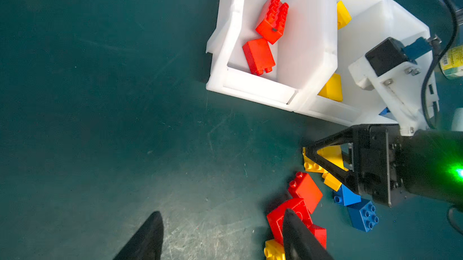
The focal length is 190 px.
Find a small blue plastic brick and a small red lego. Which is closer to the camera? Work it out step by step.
Small blue plastic brick: pixel (361, 211), depth ~ 27.7 cm
Small red lego: pixel (256, 49), depth ~ 24.8 cm
Compare the depths: 24.8 < 27.7
Closer to the camera: small red lego
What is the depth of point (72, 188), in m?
0.165
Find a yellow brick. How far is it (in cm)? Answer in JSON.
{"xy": [331, 91], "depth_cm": 26.3}
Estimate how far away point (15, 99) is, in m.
0.159
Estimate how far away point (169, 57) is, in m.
0.216
